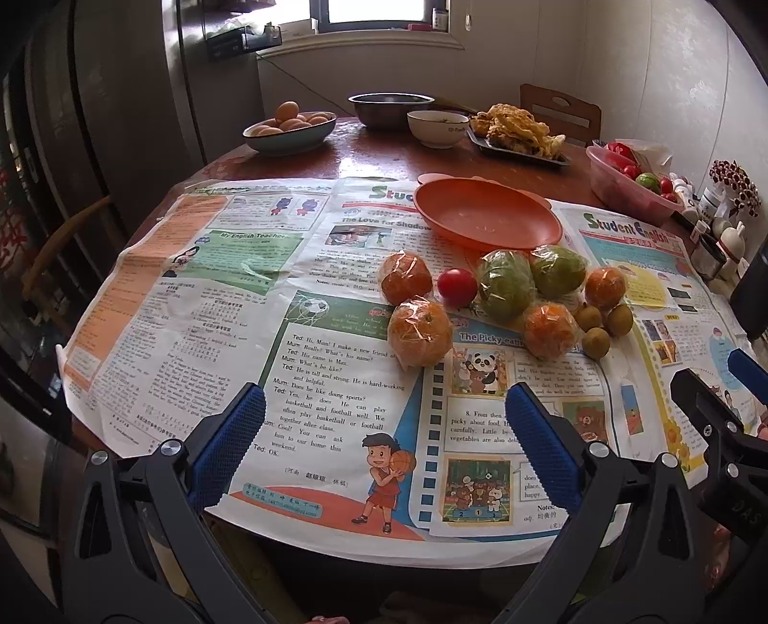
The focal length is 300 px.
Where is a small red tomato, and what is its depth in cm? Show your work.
Position in the image: (457, 284)
Opposite edges: (437, 288), (477, 288)
Size in the image = 477 - 437 = 40 px
True size ≈ 2.9 cm
Depth = focal length · true size / size in the image = 300 · 2.9 / 40 = 21.8 cm
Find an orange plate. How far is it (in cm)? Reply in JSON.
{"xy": [481, 215], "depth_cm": 30.5}
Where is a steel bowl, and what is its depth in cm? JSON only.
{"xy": [379, 111], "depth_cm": 50.1}
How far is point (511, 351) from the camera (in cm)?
19.4
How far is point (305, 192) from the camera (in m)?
0.345
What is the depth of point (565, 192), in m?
0.385
